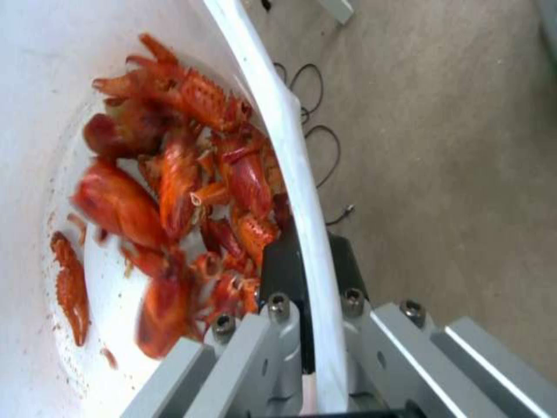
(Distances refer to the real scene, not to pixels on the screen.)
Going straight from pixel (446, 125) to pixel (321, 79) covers 49.9 cm.
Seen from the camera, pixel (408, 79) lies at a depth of 94.1 cm.
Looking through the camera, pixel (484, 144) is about 79.1 cm away.
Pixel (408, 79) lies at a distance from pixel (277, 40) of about 67.4 cm.
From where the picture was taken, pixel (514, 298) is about 70.7 cm away.
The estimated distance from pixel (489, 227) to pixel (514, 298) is 14.3 cm.
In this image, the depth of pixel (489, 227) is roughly 75.9 cm.
